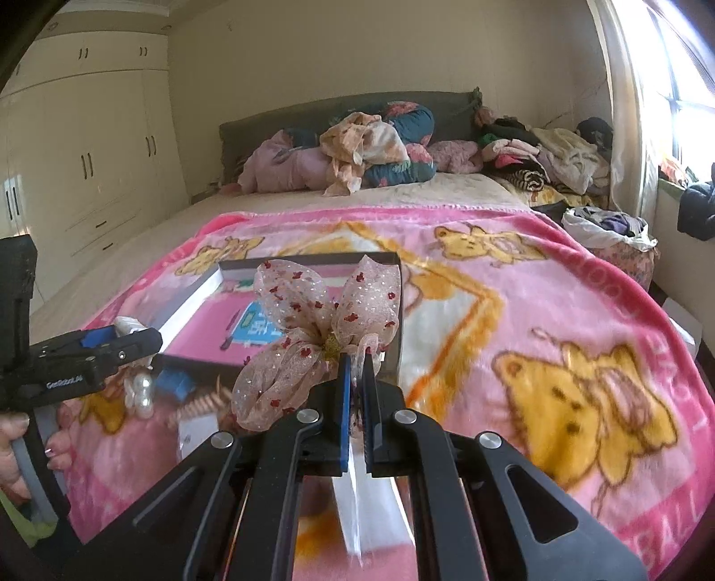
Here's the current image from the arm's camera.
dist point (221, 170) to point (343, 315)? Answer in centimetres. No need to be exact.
279
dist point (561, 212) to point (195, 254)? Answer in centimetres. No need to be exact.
165
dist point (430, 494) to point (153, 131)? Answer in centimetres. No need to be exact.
317
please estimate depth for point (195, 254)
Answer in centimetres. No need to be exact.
61
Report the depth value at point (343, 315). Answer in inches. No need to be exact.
5
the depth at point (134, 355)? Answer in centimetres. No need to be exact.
14
